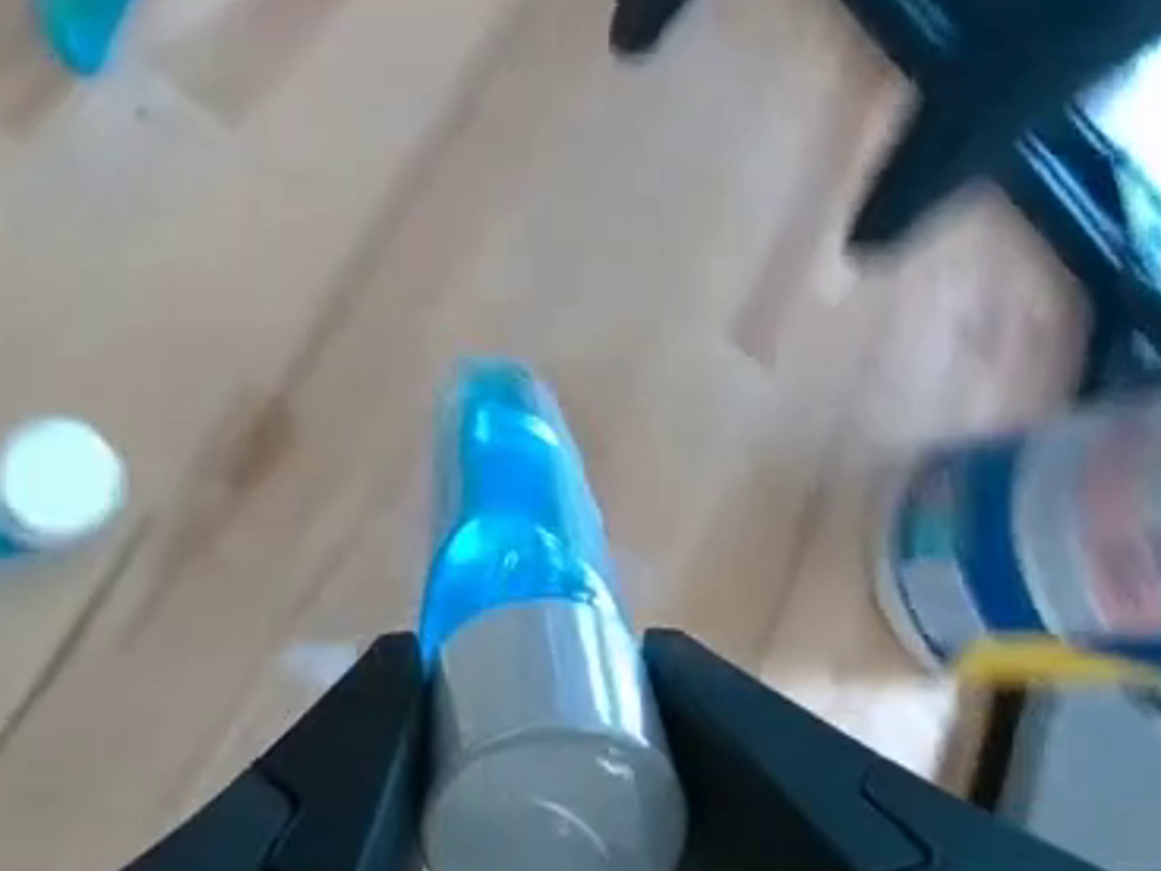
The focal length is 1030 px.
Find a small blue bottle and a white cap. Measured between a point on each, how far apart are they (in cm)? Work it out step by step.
Small blue bottle: at (96, 1), depth ≈ 29.8 cm
White cap: at (55, 500), depth ≈ 19.8 cm
Difference in the image plane ≈ 14.9 cm
Depth difference = 29.8 - 19.8 = 10.0 cm
Distance = √(difference in the image plane² + depth difference²) = √(14.9² + 10.0²) = 17.9 cm
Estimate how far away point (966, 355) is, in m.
0.498
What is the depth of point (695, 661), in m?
0.097
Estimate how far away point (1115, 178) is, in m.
0.550
